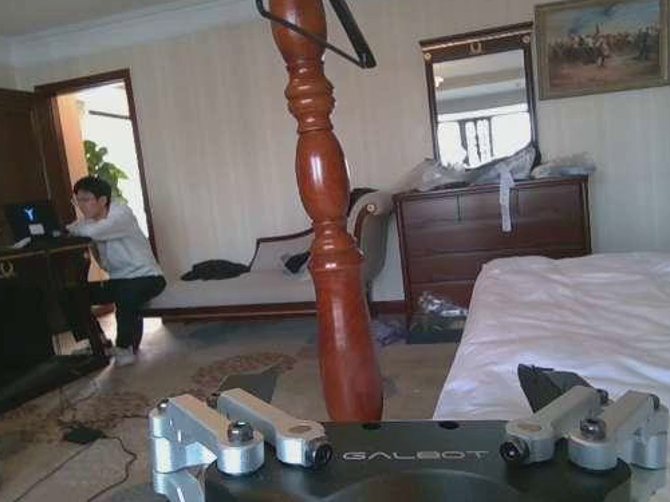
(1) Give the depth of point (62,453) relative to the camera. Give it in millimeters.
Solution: That's 2227 mm.
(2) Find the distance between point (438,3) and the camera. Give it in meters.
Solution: It's 3.60 m away.
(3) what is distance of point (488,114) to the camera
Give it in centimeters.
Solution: The depth is 355 cm.
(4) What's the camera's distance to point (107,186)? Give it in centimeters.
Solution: About 350 cm.
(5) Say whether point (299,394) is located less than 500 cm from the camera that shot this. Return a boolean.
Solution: true
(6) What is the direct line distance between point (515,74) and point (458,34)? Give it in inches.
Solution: About 19 in apart.
